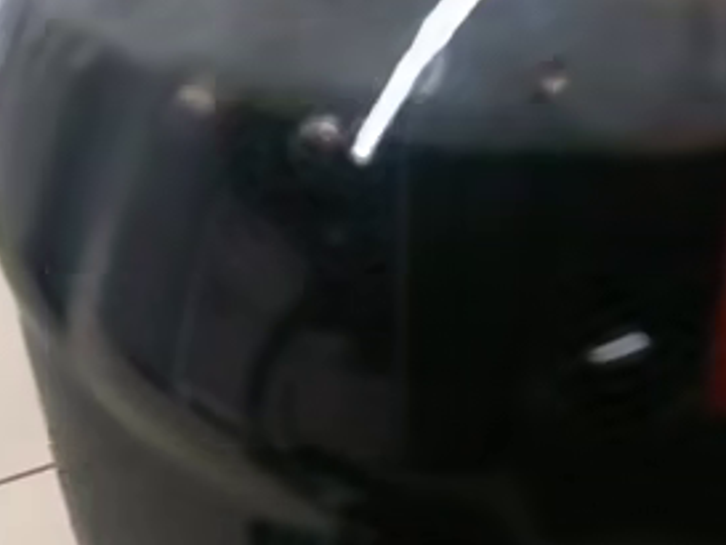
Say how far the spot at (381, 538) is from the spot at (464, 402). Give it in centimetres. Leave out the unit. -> 1.1
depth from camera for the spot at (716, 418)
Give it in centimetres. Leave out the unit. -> 8.0
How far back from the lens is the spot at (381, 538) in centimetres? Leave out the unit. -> 7.2
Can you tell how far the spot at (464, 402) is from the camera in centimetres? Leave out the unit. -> 7.6
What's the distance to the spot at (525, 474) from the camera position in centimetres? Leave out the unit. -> 7.4
